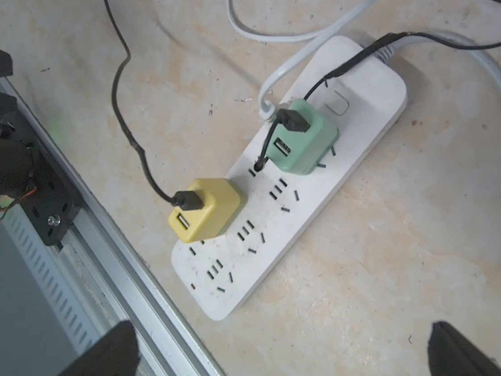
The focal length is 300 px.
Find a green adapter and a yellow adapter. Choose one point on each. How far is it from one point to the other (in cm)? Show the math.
Green adapter: pixel (306, 140), depth: about 17.9 cm
Yellow adapter: pixel (207, 209), depth: about 19.7 cm
Difference in the image plane: about 7.6 cm
Depth difference = 19.7 - 17.9 = 1.8 cm
Distance = sqrt(difference in the image plane^2 + depth difference^2) = sqrt(7.6^2 + 1.8^2) = 7.8 cm
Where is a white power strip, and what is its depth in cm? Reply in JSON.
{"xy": [307, 191], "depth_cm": 21.8}
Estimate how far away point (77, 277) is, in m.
0.324
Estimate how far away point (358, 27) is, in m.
0.242
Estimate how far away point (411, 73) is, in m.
0.224
